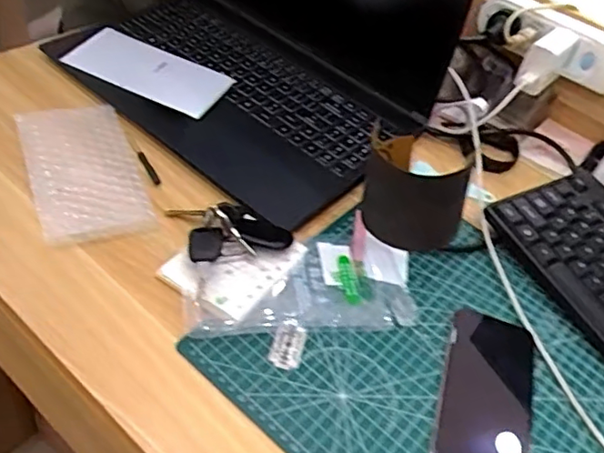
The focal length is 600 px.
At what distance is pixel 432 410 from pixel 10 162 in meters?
0.41

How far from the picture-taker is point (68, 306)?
44.9cm

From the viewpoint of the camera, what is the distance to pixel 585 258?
0.54 metres

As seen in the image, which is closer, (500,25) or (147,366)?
(147,366)

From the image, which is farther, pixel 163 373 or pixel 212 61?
pixel 212 61

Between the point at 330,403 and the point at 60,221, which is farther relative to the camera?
the point at 60,221

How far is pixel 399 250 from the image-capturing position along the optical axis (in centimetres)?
53.0

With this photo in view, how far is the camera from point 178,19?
70.8 cm

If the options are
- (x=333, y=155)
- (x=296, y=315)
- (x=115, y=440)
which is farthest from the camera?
(x=333, y=155)

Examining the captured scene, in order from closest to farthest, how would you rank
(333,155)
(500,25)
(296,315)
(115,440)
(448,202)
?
(115,440)
(296,315)
(448,202)
(333,155)
(500,25)

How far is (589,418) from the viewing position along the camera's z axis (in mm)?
458

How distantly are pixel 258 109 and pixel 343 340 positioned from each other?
26.8cm

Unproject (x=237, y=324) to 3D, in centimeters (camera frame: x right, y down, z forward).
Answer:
(-4.8, 7.3, 45.0)

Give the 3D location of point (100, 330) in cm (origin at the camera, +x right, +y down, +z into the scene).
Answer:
(-14.6, 7.6, 43.6)

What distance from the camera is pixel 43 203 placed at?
50.3 centimetres

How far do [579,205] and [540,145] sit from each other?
0.461 feet

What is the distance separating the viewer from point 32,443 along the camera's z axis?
1068mm

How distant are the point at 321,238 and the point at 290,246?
0.04 m

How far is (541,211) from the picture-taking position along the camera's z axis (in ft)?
1.86

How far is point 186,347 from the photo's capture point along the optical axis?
43.8 centimetres

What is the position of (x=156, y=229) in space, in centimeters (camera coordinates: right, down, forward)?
(-12.3, 0.3, 50.5)

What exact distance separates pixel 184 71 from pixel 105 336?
0.31m

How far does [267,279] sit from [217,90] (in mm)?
235
